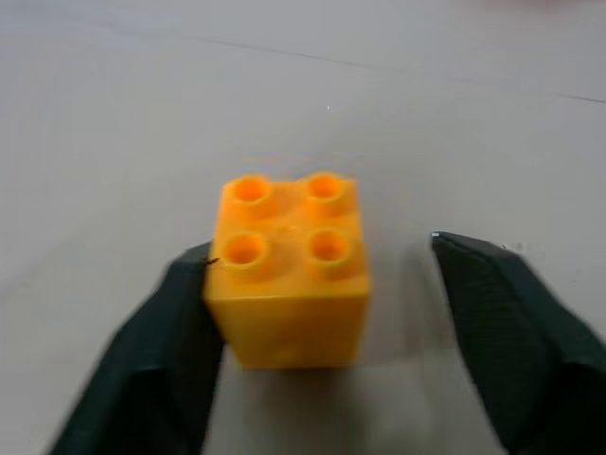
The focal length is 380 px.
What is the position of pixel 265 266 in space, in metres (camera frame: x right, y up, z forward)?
(-0.007, -0.007, 0.070)

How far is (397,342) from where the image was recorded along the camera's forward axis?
3.72 inches

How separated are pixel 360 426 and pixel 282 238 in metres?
0.046

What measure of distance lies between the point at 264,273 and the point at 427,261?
2.31 inches

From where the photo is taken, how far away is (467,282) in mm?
83

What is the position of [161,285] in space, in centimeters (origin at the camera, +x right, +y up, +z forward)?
(-2.8, -1.1, 7.2)

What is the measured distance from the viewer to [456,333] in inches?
3.49

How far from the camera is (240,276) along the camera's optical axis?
7.0 centimetres

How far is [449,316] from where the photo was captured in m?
0.099

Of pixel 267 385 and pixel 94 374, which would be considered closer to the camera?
pixel 94 374

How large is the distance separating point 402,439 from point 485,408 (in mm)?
19

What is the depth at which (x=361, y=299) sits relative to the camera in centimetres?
7.0

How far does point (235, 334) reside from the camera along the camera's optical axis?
0.259 feet

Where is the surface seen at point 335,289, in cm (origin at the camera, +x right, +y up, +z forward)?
(0.6, -1.1, 6.8)

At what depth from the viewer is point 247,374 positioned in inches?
3.47

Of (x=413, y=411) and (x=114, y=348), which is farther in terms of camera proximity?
(x=413, y=411)

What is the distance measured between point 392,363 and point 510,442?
0.030 meters

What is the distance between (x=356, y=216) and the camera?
8.2 cm

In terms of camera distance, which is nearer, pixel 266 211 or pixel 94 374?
pixel 94 374

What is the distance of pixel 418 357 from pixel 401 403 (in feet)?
0.041

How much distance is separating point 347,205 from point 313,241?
0.014 m
